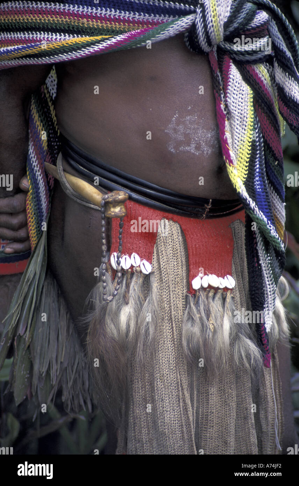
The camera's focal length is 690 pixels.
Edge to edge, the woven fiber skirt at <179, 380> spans 9 in.
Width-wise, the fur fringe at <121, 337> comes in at 4 in.
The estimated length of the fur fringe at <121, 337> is 9 in.
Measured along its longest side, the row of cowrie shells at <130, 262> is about 3 in.
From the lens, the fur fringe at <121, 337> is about 44 in away.
